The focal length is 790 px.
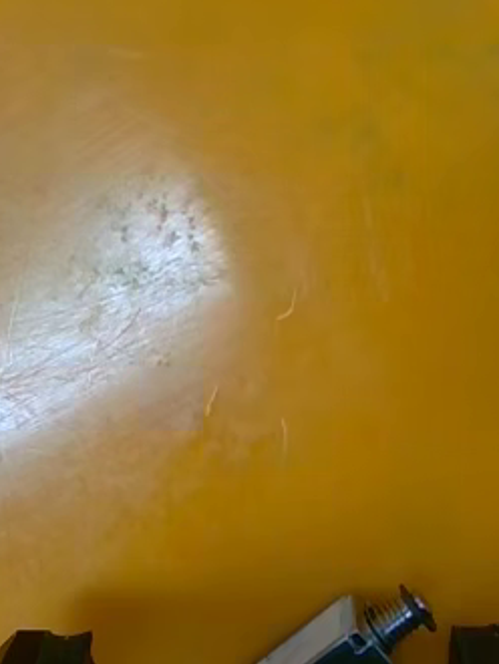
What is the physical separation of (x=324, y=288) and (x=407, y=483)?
0.091 ft

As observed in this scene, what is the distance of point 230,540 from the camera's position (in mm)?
108

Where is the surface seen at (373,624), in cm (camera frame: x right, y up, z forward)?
(1.6, -3.7, 10.3)

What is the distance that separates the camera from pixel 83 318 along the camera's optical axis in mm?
107

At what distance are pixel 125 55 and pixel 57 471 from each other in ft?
0.186

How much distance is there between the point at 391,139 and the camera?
0.099m

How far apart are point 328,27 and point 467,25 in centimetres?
1.7

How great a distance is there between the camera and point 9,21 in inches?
4.08

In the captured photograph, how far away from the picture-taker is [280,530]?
10.7cm

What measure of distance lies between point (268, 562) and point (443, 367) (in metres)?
0.035

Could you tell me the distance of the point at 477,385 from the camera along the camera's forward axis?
0.101 m

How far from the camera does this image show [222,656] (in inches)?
4.33

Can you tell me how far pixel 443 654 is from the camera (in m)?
0.106

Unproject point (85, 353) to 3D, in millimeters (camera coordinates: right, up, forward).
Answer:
(-22, -3, 108)

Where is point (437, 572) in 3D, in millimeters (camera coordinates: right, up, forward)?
(25, -31, 105)

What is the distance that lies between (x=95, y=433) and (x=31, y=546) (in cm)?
1.9

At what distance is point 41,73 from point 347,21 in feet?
0.134

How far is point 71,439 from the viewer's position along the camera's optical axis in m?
0.109
